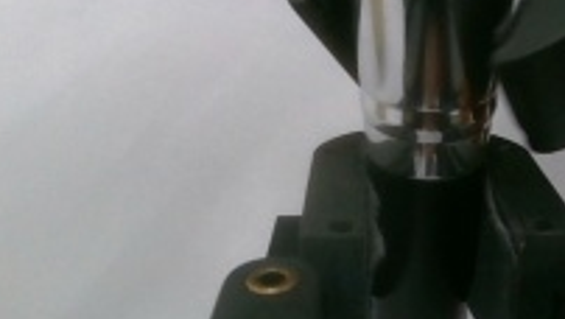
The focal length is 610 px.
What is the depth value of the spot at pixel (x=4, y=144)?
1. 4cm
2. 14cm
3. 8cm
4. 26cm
4
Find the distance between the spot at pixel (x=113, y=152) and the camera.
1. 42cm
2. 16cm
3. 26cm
3
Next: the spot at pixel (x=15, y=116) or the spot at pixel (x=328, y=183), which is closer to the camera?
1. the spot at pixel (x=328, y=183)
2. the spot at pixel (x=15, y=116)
1
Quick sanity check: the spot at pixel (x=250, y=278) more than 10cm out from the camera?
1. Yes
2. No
2
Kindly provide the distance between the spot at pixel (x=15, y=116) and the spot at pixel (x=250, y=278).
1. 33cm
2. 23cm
2
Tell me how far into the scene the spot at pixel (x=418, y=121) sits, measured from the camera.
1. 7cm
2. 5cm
1
